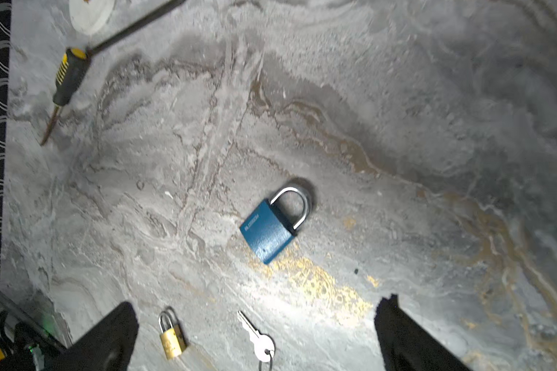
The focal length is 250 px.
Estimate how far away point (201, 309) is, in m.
0.242
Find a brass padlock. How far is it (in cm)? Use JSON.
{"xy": [172, 338], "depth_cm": 24.8}
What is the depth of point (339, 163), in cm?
17.9
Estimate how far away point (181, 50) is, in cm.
26.3
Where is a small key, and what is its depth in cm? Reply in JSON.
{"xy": [265, 347], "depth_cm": 20.6}
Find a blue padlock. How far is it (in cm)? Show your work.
Pixel: (269, 231)
Opposite edges: (250, 247), (307, 191)
Size in the image = sqrt((307 - 250)**2 + (247 - 191)**2) = 80 px
Physical size ~ 6.2 cm
Depth = focal length * physical size / size in the image = 250 * 6.2 / 80 = 19.4 cm
